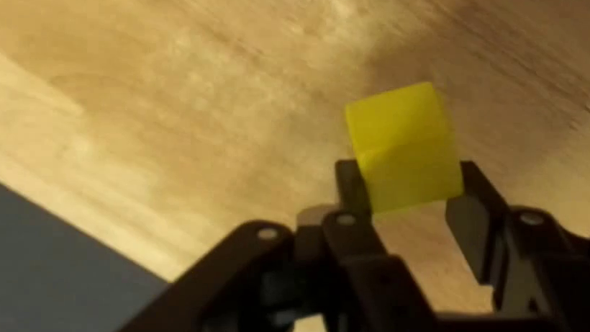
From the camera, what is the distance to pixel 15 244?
318 mm

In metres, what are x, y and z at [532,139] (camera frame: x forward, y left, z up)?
(0.237, -0.109, 0.012)

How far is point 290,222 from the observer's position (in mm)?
278

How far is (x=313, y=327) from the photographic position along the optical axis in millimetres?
309

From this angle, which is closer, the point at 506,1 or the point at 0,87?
the point at 506,1

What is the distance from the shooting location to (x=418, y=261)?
0.276m

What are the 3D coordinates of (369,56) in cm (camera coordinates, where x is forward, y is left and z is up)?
(23.2, -3.3, 4.9)

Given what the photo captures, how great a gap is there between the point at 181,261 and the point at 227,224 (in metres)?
0.039

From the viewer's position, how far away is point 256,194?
0.899 feet

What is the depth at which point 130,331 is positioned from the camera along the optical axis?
91 millimetres

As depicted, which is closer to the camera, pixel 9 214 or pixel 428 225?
pixel 428 225

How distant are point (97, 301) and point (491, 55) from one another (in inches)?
10.37

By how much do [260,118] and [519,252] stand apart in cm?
16.2

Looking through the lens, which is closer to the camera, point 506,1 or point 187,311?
point 187,311

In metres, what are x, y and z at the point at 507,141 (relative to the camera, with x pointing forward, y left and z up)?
(0.239, -0.098, 0.011)

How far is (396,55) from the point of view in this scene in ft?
0.754

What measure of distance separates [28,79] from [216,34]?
0.329ft

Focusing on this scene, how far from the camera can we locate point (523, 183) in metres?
0.247

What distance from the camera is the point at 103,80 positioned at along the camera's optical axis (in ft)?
0.849

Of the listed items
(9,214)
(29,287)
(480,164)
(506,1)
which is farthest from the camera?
(29,287)

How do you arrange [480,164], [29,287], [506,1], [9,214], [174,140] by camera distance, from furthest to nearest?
[29,287] → [9,214] → [174,140] → [480,164] → [506,1]

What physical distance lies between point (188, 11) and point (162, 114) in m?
0.053

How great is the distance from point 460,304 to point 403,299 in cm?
21.3
